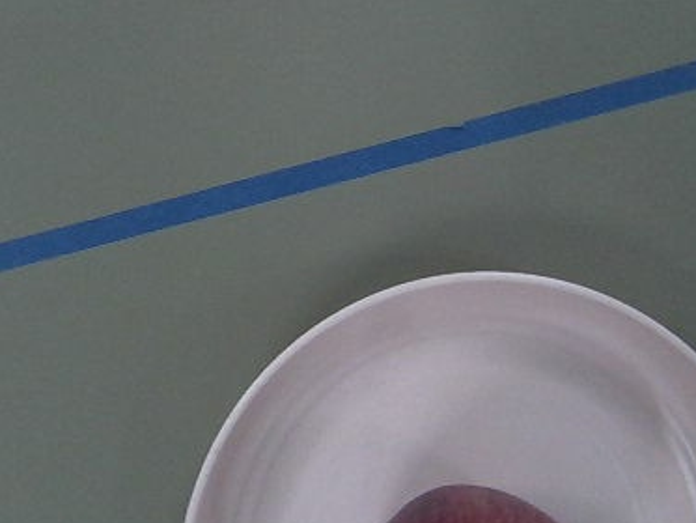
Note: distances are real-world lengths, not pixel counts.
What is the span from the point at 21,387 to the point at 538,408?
180 millimetres

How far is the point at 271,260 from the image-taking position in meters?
0.325

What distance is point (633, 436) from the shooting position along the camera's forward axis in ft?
0.993

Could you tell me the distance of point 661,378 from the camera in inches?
11.59

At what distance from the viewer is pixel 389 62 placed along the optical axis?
1.069 ft

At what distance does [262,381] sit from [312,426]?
2.6 centimetres

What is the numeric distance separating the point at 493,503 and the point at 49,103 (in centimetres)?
20.8

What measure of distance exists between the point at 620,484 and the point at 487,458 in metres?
0.045

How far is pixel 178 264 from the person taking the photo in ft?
1.073

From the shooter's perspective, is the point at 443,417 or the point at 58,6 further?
the point at 58,6

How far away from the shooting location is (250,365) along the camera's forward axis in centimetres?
32.3

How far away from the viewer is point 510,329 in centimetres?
30.6

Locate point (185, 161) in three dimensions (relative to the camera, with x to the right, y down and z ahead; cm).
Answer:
(-5.8, -3.6, 32.9)

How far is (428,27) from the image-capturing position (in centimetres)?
32.6

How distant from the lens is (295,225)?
0.325 meters

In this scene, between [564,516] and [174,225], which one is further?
[174,225]

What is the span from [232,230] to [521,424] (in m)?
0.121

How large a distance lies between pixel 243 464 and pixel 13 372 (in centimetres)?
9.0

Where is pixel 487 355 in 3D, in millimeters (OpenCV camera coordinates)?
(48, 32, 310)

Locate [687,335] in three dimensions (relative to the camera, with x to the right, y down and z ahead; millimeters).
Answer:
(118, 26, 311)

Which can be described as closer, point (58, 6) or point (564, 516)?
point (564, 516)
